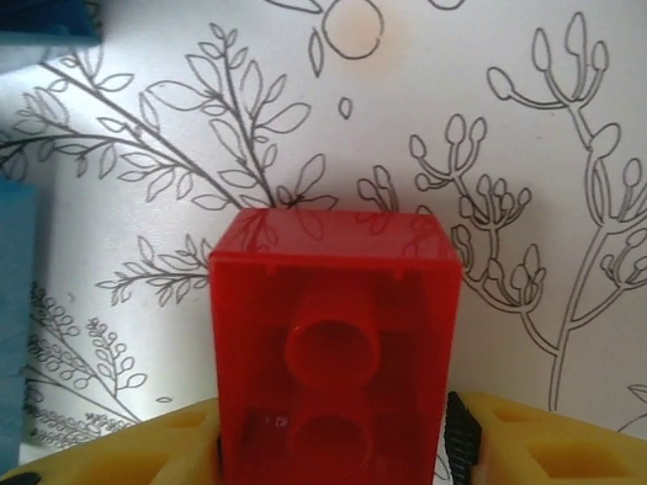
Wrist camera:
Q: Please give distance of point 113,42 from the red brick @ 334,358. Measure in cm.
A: 5.8 centimetres
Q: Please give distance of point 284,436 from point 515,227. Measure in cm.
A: 5.1 centimetres
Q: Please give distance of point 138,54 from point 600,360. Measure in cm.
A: 9.7 centimetres
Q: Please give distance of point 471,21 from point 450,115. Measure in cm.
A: 1.4 centimetres
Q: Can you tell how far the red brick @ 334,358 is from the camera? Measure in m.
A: 0.068 metres
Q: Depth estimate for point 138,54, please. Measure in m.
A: 0.074 metres
